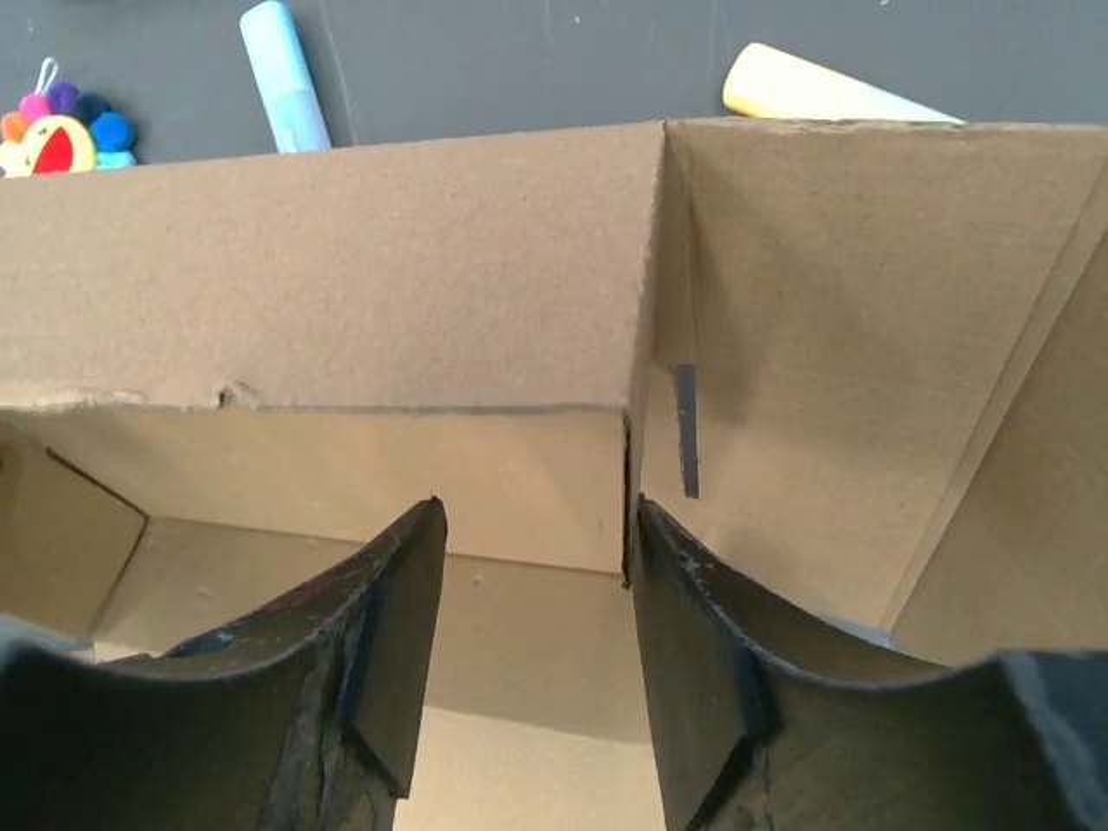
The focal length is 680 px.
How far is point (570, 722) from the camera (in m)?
0.238
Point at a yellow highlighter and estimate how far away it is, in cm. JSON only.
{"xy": [771, 82], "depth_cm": 23.5}
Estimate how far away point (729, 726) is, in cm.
7.2
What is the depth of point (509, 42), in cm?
28.2
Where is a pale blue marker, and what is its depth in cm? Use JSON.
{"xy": [274, 52], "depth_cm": 29.4}
